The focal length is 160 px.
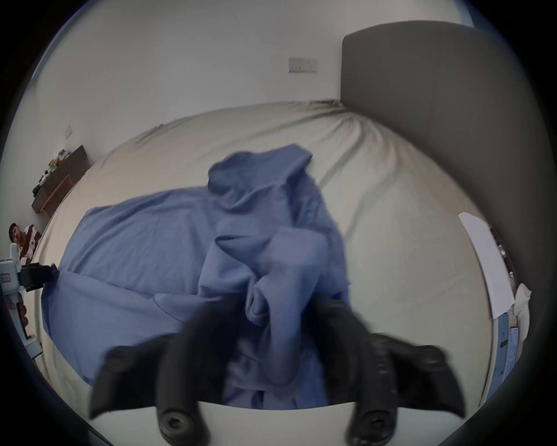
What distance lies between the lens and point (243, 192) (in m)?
0.288

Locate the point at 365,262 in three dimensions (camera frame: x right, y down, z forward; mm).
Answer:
(95, 43, 162)

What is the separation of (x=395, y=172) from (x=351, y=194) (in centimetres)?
15.7

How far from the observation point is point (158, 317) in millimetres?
151

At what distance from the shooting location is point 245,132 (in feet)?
1.475

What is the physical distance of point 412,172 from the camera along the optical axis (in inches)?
11.11

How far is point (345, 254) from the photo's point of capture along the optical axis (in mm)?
170

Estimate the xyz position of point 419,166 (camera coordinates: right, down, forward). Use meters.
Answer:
(0.364, -0.148, 0.307)

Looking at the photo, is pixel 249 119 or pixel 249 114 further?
pixel 249 114

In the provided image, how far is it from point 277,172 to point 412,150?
45.0cm

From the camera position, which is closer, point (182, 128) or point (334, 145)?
point (334, 145)

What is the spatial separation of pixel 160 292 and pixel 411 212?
0.393 metres

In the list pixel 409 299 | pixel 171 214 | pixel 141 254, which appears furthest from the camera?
pixel 171 214

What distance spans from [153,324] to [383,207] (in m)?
0.361

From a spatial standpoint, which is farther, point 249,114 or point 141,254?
point 249,114

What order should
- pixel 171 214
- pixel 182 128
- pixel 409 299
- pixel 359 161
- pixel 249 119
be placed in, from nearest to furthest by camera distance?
pixel 409 299 < pixel 171 214 < pixel 359 161 < pixel 249 119 < pixel 182 128

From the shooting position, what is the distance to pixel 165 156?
398 mm

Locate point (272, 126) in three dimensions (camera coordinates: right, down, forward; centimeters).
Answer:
(-1.9, -30.7, 46.6)

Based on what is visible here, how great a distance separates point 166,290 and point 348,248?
243 mm

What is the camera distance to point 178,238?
0.238 m

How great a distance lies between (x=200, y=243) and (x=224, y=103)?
1.040 m

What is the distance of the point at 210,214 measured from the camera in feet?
0.871

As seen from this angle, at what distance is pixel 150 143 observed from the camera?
0.575m
